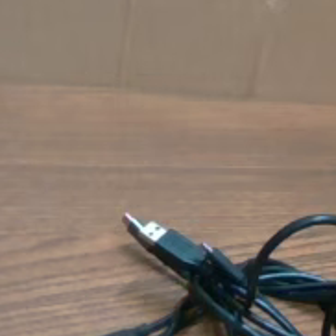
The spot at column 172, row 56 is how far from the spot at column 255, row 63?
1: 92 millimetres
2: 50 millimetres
1: 92 millimetres
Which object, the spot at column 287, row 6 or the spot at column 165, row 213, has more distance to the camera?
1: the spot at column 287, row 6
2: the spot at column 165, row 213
1: the spot at column 287, row 6
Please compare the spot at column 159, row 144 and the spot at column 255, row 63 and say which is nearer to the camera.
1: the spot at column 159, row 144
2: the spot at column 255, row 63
1: the spot at column 159, row 144
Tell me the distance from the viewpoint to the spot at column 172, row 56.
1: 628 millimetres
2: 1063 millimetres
1: 628 millimetres
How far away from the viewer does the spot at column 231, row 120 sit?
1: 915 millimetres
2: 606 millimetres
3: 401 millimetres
2: 606 millimetres
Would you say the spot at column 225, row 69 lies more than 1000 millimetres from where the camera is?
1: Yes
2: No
2: No
